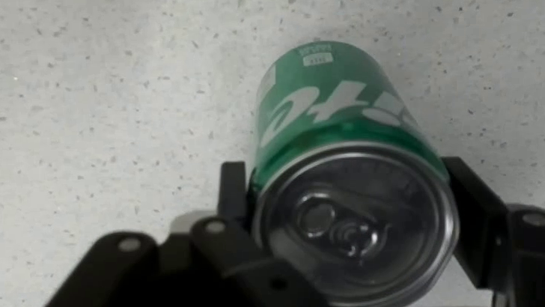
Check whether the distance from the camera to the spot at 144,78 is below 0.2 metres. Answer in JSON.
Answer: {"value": false}
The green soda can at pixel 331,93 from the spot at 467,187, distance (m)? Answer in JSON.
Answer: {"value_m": 0.050}
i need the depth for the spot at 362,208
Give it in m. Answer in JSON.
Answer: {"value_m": 0.158}
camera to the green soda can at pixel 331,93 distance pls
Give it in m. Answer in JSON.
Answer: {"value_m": 0.177}
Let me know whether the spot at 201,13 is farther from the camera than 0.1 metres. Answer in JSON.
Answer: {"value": true}
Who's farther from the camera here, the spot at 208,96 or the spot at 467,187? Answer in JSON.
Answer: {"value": "spot at 208,96"}
